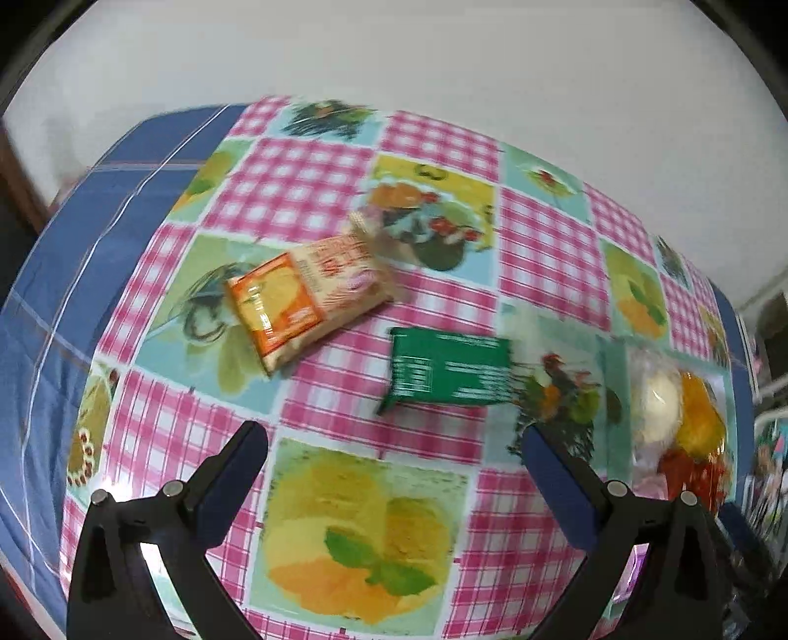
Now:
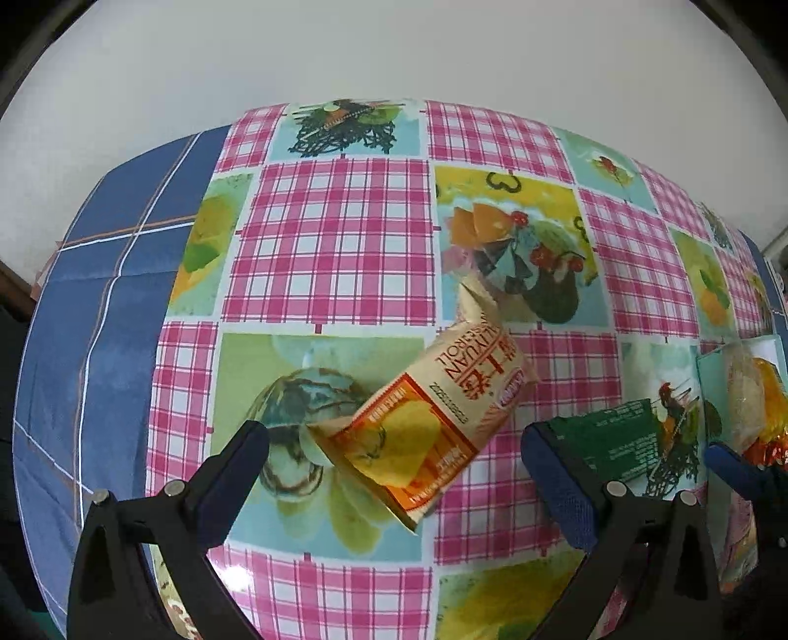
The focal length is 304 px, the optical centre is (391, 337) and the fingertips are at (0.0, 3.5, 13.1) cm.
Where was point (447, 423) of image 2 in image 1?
[304, 289]
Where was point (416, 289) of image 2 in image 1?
[330, 226]
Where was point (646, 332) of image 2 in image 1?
[536, 304]
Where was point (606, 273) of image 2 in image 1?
[502, 249]
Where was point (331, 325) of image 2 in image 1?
[266, 239]
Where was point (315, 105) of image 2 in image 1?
[312, 102]
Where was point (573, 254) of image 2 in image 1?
[471, 229]
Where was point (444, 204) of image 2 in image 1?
[375, 179]
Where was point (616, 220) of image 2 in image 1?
[533, 217]
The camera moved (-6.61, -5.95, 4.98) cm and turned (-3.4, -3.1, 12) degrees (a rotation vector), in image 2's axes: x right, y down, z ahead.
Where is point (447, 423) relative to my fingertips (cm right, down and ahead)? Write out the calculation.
In image 1: (304, 289)
Lens distortion: small
Corrected for the turn = (304, 289) rotated by (3.4, 3.1, -12) degrees = (311, 289)
Disparity in x = 311 - 447 = -136 px
Pixels from centre = 311 - 391 = -80 px
Depth = (focal length × move right - pixels from centre × move ahead) / disparity = (304 × (-6.61) - (-80) × 4.98) / (-136) = (-2009.44 - (-398.4)) / (-136) = -1611.04 / (-136) = 11.8 cm
Right of the camera ≈ 2.2 cm
Down from the camera ≈ 3.5 cm
Offset = (right, down, depth) - fingertips = (2.2, 3.5, 11.8) - (0.0, 3.5, 13.1) = (2.2, 0.0, -1.3) cm
Between the fingers? maybe
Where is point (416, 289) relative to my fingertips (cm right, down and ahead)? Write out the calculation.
In image 1: (330, 226)
Lens distortion: too large to triangulate
Depth ≈ 16.2 cm
Right of the camera = (x - centre x) × depth / focal length = (416 - 391) × 16.2 / 304 = 1.3 cm
Down from the camera = (y - centre y) × depth / focal length = (289 - 337) × 16.2 / 304 = -2.6 cm
Offset = (right, down, depth) - fingertips = (1.3, -2.6, 16.2) - (0.0, 3.5, 13.1) = (1.3, -6.1, 3.1) cm
Between the fingers? no
